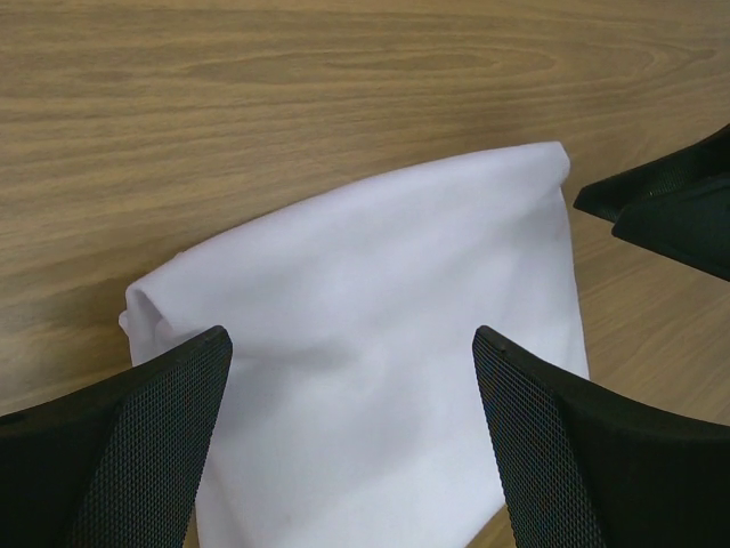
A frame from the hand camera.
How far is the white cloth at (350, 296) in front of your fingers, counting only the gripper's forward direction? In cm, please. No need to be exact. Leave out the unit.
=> 4
